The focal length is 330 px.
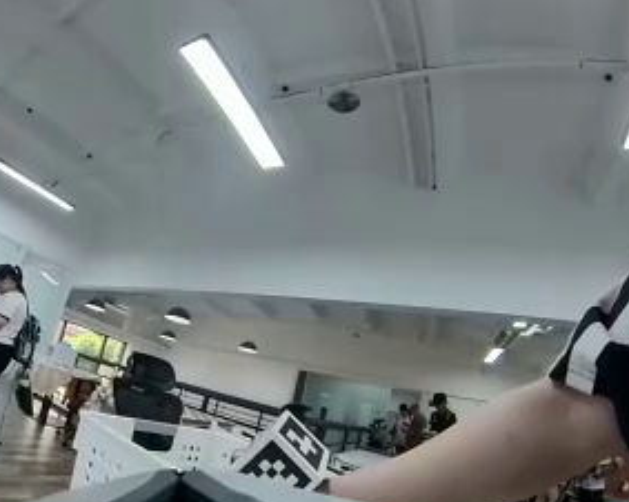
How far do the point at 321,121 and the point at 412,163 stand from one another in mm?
953

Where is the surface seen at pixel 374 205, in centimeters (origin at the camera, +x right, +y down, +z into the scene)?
(64.7, -48.7, 382.6)

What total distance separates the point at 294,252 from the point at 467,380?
3.429 meters

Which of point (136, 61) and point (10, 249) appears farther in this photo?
point (10, 249)

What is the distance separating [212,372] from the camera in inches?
200.30

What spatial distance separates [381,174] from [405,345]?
9.091 feet

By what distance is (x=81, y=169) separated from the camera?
4081 millimetres

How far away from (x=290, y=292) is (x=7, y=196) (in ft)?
14.824

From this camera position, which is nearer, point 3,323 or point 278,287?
point 3,323

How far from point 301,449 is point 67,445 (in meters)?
3.714

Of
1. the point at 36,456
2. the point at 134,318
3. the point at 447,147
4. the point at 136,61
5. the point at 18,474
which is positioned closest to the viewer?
the point at 18,474

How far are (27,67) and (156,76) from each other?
5.097 ft

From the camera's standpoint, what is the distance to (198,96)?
3225mm

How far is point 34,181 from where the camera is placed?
322.2 centimetres

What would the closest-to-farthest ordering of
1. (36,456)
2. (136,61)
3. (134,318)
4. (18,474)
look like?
(18,474)
(36,456)
(136,61)
(134,318)

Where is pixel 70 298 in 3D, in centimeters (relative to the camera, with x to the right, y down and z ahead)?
(-415.1, 73.8, 467.7)

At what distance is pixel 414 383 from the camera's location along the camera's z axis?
5.134 metres

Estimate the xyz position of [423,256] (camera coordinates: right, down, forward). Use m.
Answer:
(1.066, 0.040, 3.476)

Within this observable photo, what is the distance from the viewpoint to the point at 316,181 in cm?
415.3

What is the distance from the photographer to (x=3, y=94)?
9.298 feet

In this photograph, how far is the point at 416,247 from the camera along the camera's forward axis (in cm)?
352.4

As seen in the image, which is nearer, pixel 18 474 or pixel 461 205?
pixel 18 474

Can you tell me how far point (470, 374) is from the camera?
16.689 feet
